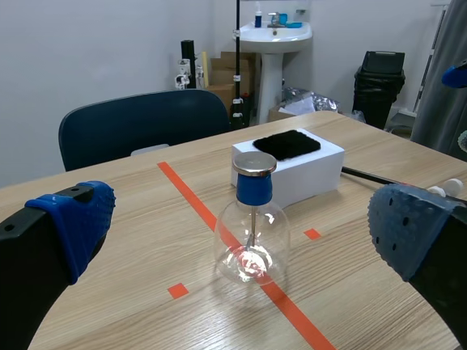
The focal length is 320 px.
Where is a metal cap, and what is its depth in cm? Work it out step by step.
Pixel: (255, 163)
Edge pixels: (233, 164), (276, 164)
Size in pixels = 276 - 233 = 43 px
Real size: about 4.5 cm
Depth = focal length * real size / size in pixels = 320 * 4.5 / 43 = 33.5 cm
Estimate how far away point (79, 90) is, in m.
1.396
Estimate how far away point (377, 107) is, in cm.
235.2
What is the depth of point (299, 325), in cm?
35.0
